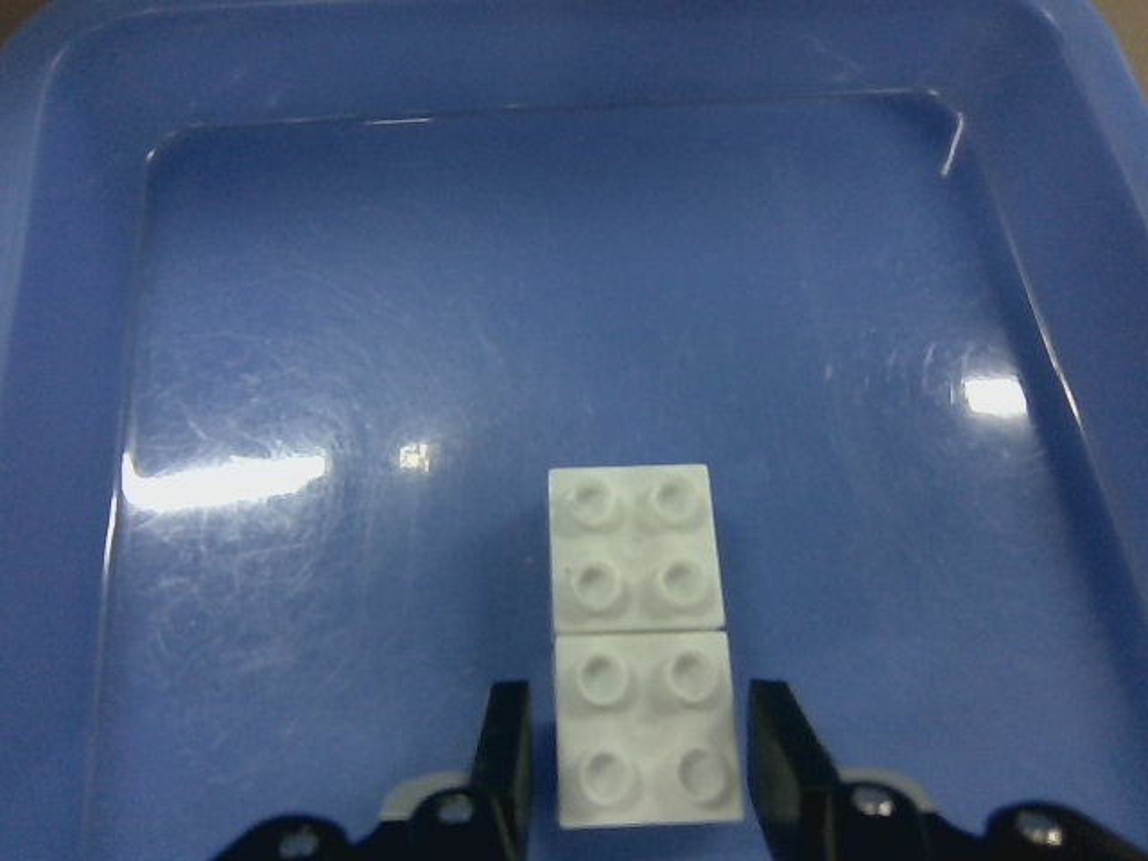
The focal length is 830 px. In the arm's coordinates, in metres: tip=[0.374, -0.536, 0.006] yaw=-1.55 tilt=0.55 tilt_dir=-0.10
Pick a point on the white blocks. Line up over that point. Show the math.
White blocks: at (637, 592)
Where the gripper would land: (639, 730)
Gap right in the image ≈ -0.002 m
Gap up in the image ≈ 0.022 m
Image right, in the arm's axes = (cos(yaw), sin(yaw)) = (cos(-1.55), sin(-1.55)) = (0.021, -1.000)
Image up, in the arm's axes = (-sin(yaw), cos(yaw)) = (1.000, 0.021)
Move = gap right × image right + gap up × image up = -0.002 × (0.021, -1.000) + 0.022 × (1.000, 0.021) = (0.022, 0.002) m
Goal = tip + move = (0.374, -0.536) + (0.022, 0.002) = (0.396, -0.534) m
Distance to move = √(0.022² + 0.002²) = 0.022 m
Already lined up (within 0.02 m)? 0.022 ≥ 0.02, so no
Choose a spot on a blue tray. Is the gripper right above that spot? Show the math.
Blue tray: at (323, 321)
Where the gripper would land: (639, 730)
Gap right in the image ≈ -0.070 m
Gap up in the image ≈ 0.091 m
Image right, in the arm's axes = (cos(yaw), sin(yaw)) = (cos(-1.55), sin(-1.55)) = (0.021, -1.000)
Image up, in the arm's axes = (-sin(yaw), cos(yaw)) = (1.000, 0.021)
Move = gap right × image right + gap up × image up = -0.070 × (0.021, -1.000) + 0.091 × (1.000, 0.021) = (0.090, 0.072) m
Goal = tip + move = (0.374, -0.536) + (0.090, 0.072) = (0.464, -0.464) m
Distance to move = √(0.090² + 0.072²) = 0.115 m
Lined up (within 0.02 m)? 0.115 ≥ 0.02, so no
